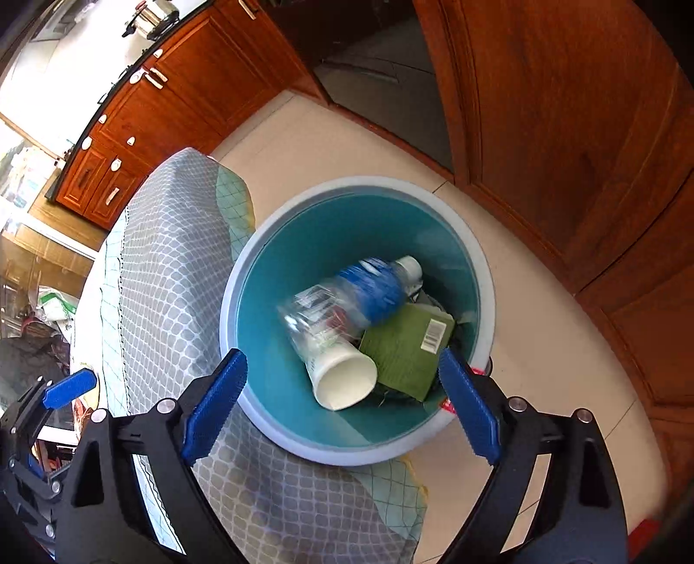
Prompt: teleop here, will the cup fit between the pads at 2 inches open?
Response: No.

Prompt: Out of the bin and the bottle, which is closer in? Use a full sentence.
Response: Comparing how far the bin and the bottle are from the camera, the nearer is the bin.

